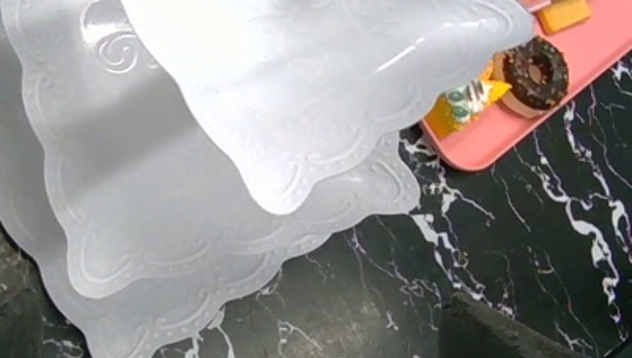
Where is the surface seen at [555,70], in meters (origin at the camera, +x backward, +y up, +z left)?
(-0.618, 0.093, -0.205)

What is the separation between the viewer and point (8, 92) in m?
0.435

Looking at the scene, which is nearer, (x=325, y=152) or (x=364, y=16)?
(x=325, y=152)

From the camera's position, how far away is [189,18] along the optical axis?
0.235m

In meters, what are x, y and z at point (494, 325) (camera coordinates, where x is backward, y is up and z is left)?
(-0.122, -0.026, -0.031)

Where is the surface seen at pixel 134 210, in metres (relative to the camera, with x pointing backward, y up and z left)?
(-0.325, -0.015, 0.088)

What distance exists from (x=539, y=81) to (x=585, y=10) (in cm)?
11.4

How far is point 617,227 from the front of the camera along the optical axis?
0.652m

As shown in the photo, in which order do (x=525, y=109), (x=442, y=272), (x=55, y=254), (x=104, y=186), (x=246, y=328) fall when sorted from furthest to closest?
(x=525, y=109), (x=442, y=272), (x=246, y=328), (x=55, y=254), (x=104, y=186)

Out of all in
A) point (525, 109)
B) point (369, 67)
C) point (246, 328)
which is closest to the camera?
point (369, 67)

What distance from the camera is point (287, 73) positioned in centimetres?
24.5

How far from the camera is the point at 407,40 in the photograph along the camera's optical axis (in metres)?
0.265

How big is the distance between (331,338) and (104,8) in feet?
0.957

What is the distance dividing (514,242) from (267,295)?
0.760ft

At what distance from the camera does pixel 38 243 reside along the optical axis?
16.97 inches

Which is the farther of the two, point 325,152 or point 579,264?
point 579,264

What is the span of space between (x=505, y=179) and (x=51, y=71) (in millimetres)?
411

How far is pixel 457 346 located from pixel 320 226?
23.2cm

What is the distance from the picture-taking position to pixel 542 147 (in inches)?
24.97

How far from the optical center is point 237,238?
344 millimetres

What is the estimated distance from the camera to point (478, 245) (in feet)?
1.915

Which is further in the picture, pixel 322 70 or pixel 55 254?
pixel 55 254

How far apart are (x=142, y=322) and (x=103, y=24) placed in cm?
19.7
